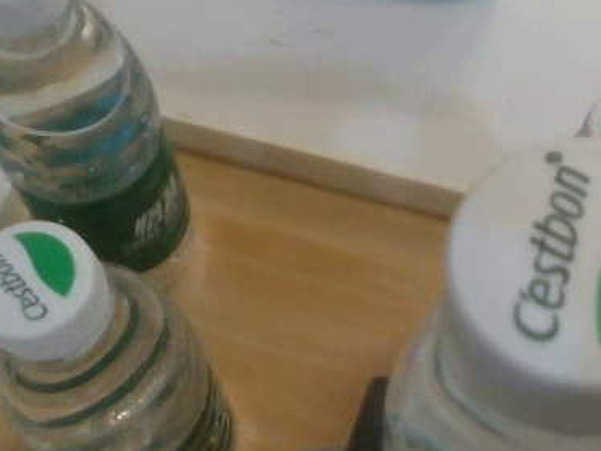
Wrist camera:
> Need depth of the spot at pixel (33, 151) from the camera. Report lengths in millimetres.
That's 334 millimetres.
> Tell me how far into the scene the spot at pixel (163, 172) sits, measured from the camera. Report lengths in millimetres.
Its depth is about 378 millimetres.
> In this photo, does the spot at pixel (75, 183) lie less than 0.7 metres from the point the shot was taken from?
Yes.
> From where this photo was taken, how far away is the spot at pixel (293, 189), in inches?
18.6 inches or so.
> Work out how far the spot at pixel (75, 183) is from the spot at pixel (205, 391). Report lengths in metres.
That's roughly 0.090 metres.
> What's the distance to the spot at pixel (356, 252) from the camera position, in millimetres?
It's roughly 455 millimetres from the lens.
